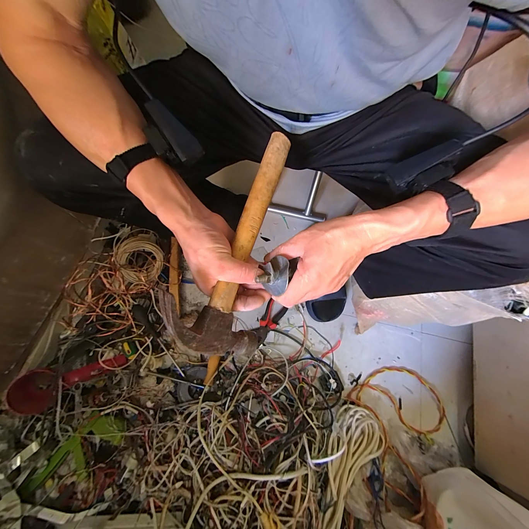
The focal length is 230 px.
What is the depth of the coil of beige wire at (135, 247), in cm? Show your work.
Edges: (113, 259), (164, 259)
True size across the view ≈ 13.6 cm
Size in pixels = 164 − 113 = 51 px
Depth = focal length × true size ÷ size in pixels = 230 × 13.6 ÷ 51 = 61.3 cm
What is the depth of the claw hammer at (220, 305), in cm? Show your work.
Edges: (274, 132), (239, 358)
True size across the view ≈ 27.1 cm
Size in pixels = √((274 − 239)² + (358 − 132)²) = 229 px
Depth = focal length × true size ÷ size in pixels = 230 × 27.1 ÷ 229 = 27.2 cm
